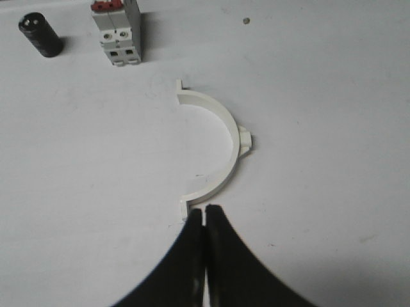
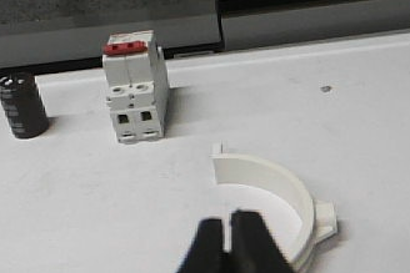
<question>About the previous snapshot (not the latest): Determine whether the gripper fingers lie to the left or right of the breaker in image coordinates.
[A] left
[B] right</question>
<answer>B</answer>
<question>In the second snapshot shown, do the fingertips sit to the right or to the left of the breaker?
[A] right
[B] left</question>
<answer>A</answer>
